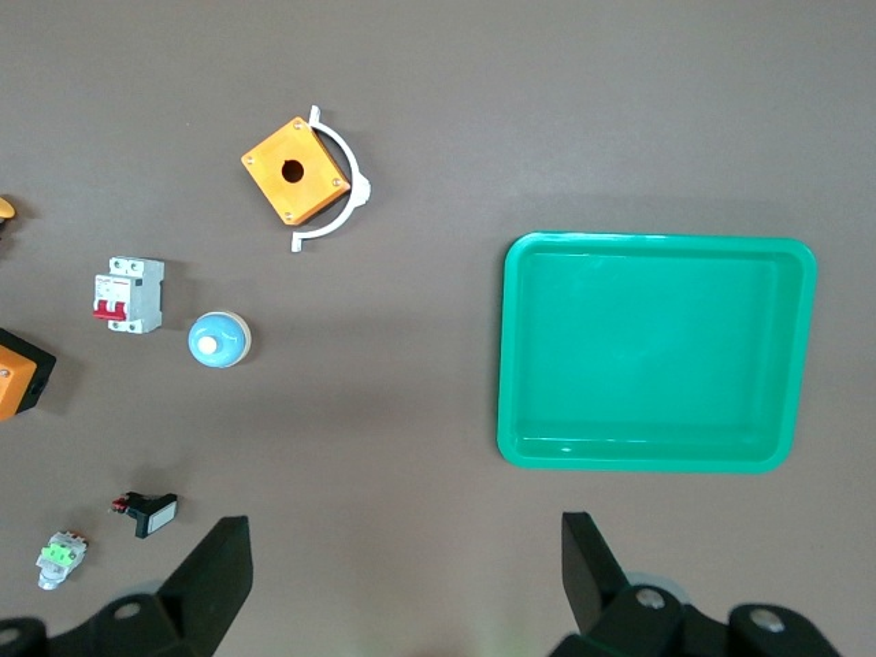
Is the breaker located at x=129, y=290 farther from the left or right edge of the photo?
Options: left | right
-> right
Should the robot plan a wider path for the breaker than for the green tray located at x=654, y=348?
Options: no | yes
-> no
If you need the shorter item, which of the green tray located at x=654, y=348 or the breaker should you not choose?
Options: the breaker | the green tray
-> the green tray
